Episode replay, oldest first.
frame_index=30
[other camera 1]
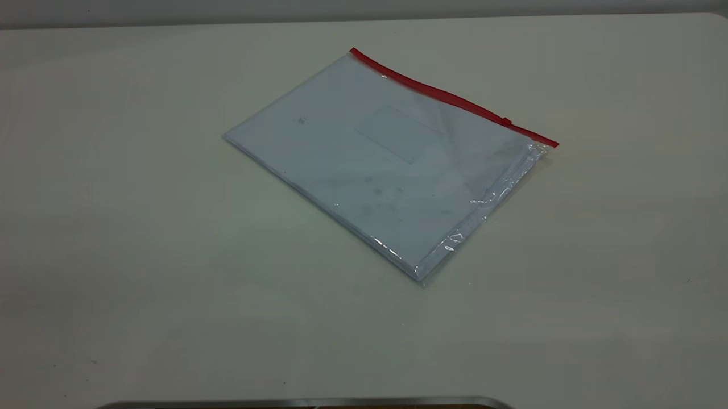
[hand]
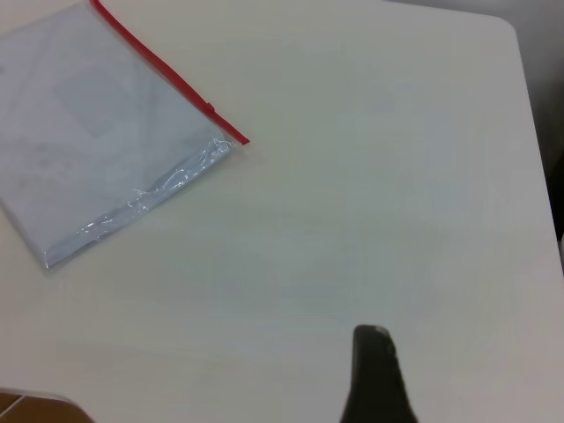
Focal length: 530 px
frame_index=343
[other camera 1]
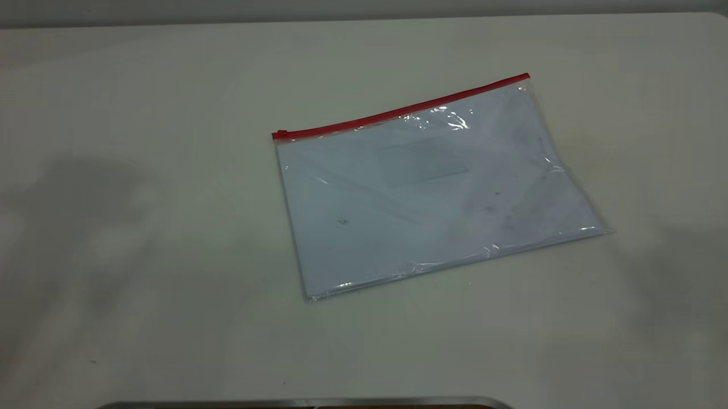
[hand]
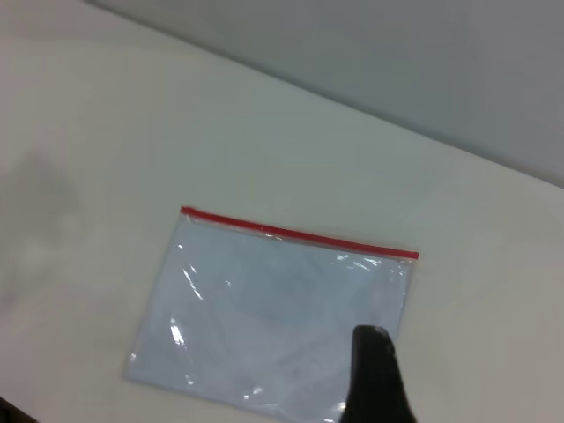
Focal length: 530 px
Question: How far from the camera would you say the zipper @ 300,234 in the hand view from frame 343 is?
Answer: I'd estimate 714mm.

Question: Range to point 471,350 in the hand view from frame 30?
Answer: The camera is 479mm from point 471,350 in the hand view from frame 30.

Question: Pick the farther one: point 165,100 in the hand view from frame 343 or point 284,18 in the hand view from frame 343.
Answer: It would be point 165,100 in the hand view from frame 343.

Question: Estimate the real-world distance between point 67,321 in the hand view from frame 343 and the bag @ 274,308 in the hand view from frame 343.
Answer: Roughly 270mm.

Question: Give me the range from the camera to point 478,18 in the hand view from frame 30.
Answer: 710mm.

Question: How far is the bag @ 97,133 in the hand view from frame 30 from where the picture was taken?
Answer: I'd say 580mm.

